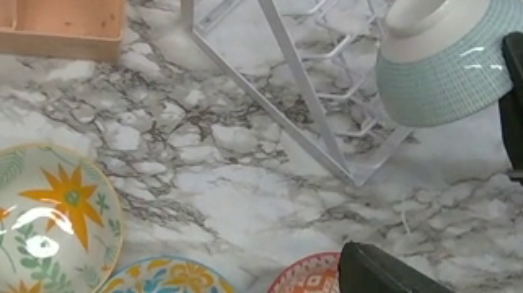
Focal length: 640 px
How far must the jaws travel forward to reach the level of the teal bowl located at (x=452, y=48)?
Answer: Around 22.8cm forward.
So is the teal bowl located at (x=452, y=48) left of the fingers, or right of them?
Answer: Right, judging by the image.
